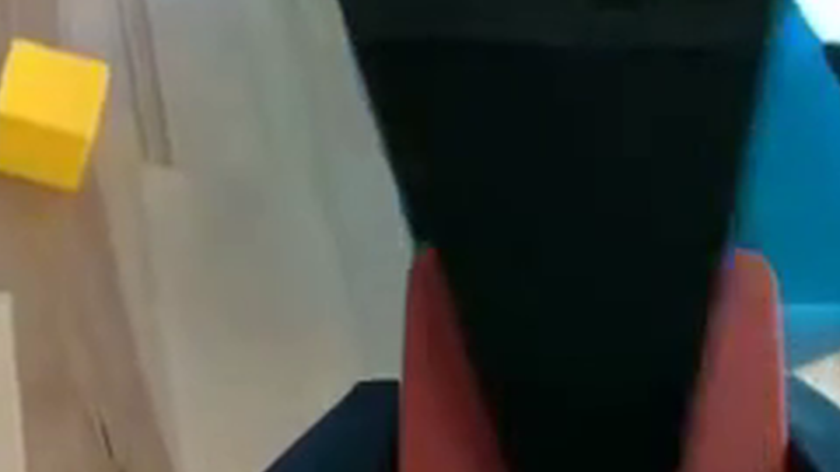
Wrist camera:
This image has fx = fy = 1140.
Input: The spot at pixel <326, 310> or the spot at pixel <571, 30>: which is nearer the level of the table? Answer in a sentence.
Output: The one that's lower is the spot at pixel <326, 310>.
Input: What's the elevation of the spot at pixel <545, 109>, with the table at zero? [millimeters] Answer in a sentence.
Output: Relative to the table, the height of the spot at pixel <545, 109> is 265 millimetres.
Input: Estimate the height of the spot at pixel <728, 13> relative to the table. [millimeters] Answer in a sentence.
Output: The spot at pixel <728, 13> is 275 millimetres above the table.
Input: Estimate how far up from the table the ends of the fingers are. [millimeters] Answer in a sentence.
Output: The fingertips are 224 millimetres off the table.
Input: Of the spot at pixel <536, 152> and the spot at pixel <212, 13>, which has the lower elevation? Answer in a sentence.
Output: The one that's lower is the spot at pixel <212, 13>.
